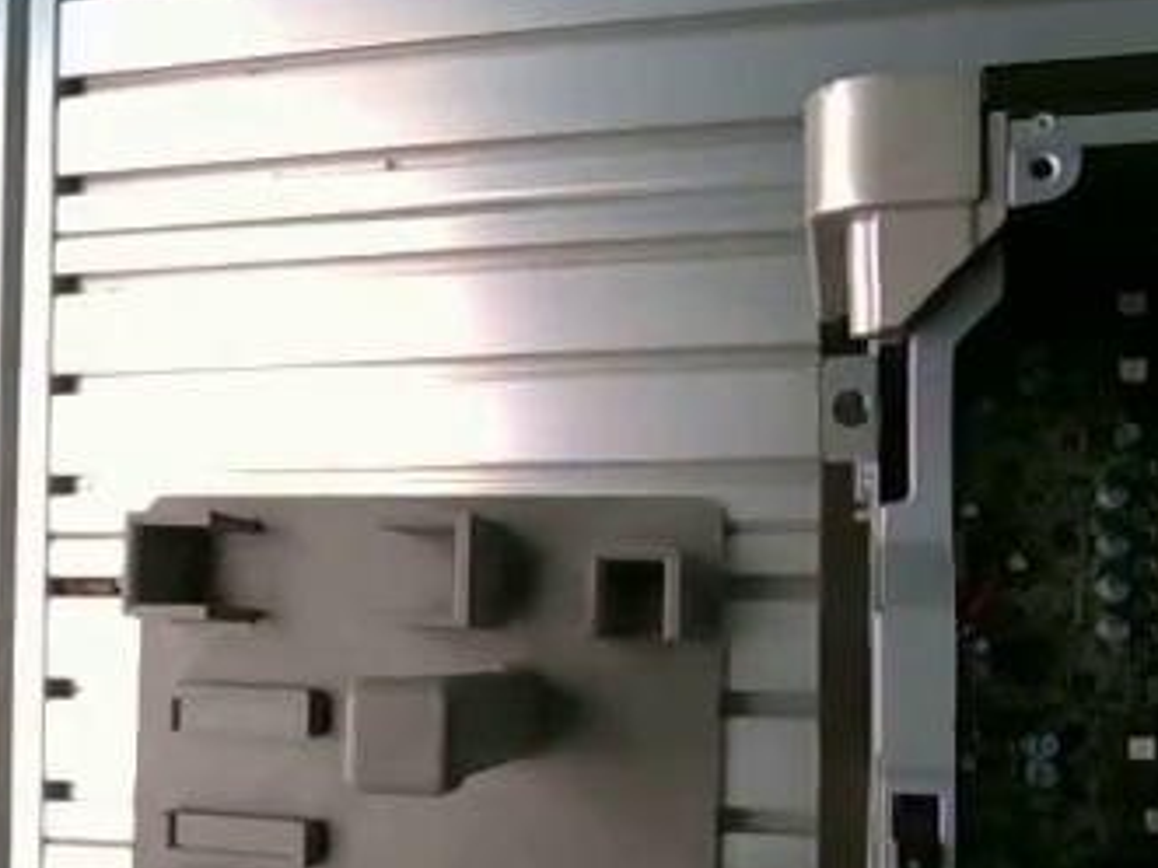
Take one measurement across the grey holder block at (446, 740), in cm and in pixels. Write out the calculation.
Real span ~ 2.5 cm
Endpoints: (443, 676), (449, 788)
Apparent span = sqrt((449 - 443)**2 + (788 - 676)**2) = 112 px
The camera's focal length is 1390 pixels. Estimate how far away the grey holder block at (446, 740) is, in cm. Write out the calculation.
Depth = focal length * real span / apparent span = 1390 * 2.5 / 112 = 31.0 cm
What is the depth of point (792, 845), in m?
0.40
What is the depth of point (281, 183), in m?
0.45
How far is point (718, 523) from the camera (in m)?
0.41
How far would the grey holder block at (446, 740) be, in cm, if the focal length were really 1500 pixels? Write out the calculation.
Depth = focal length * real span / apparent span = 1500 * 2.5 / 112 = 33.5 cm
